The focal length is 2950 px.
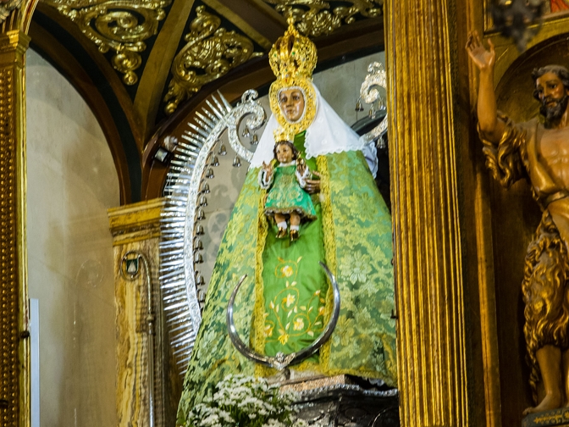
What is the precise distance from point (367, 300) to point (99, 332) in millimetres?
2607

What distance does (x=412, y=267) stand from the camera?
12248 millimetres

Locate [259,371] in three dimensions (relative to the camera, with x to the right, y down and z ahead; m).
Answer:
(-0.12, 0.75, 14.08)

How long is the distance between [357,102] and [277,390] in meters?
3.72

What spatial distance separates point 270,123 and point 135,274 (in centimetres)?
139

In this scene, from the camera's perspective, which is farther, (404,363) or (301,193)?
(301,193)

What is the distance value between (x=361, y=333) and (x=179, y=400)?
183cm

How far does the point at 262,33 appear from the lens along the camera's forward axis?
54.6 feet

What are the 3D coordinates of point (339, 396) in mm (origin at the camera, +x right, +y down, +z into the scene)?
(254, 836, 13511)

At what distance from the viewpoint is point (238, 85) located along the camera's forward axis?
55.4 feet

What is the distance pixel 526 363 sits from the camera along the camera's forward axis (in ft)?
40.7

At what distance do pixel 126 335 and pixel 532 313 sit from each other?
14.9 feet

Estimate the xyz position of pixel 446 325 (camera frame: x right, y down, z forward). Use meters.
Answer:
(0.66, 0.46, 12.04)

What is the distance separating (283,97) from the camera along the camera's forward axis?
15.4 metres

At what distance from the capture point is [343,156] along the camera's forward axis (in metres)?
15.1

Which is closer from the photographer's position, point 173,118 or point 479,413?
point 479,413

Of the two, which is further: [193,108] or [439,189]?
[193,108]

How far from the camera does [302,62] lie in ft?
50.8

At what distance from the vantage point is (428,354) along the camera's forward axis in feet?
39.5

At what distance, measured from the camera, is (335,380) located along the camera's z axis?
13595 mm

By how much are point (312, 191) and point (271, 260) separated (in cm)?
45
